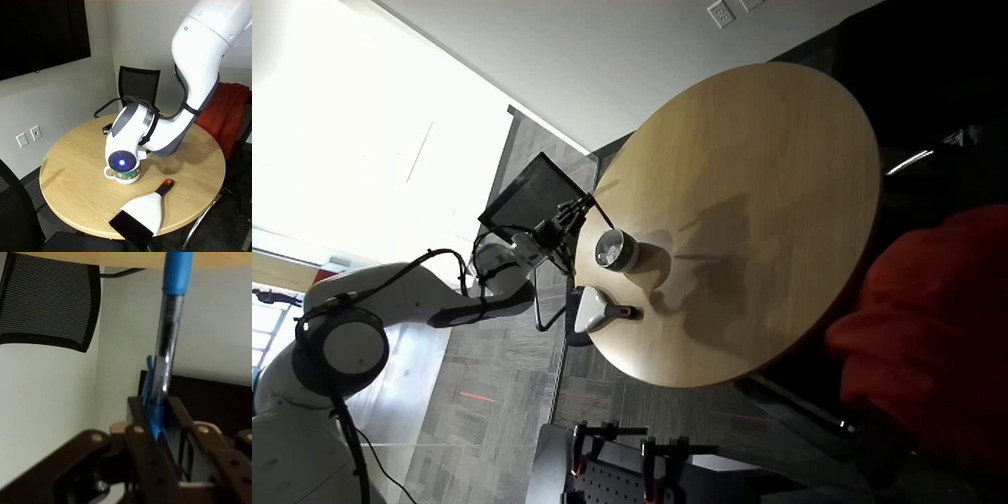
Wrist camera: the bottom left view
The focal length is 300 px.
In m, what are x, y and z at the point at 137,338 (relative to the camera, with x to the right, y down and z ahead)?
(0.069, -0.247, 1.854)

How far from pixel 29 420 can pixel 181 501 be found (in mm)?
1808

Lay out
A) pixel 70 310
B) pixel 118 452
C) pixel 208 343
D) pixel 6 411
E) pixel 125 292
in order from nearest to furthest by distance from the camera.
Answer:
pixel 118 452 → pixel 70 310 → pixel 208 343 → pixel 6 411 → pixel 125 292

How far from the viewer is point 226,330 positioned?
1438 mm

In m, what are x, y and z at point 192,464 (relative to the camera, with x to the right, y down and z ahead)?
(0.028, 0.037, 0.127)

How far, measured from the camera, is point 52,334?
1.16 meters

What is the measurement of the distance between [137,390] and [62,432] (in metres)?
0.59

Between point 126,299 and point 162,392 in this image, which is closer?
point 162,392

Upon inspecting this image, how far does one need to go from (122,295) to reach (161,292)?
1.009 ft

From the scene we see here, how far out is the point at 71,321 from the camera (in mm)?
1217

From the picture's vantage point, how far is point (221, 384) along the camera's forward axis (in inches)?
54.21

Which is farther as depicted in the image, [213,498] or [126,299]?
[126,299]

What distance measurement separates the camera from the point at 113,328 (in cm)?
199.2

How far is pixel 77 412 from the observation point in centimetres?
205.8

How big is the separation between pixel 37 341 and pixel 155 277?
924 millimetres

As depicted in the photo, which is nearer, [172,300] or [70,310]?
[172,300]

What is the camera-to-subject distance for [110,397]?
203.9cm

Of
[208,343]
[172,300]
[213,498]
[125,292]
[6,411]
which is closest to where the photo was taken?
[213,498]

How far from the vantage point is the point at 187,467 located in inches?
5.17

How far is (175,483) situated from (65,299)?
3.754 feet

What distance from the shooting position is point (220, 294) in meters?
1.45

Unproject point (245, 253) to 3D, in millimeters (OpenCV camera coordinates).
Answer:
(218, -229, 574)

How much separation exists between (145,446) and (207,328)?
1.46 meters
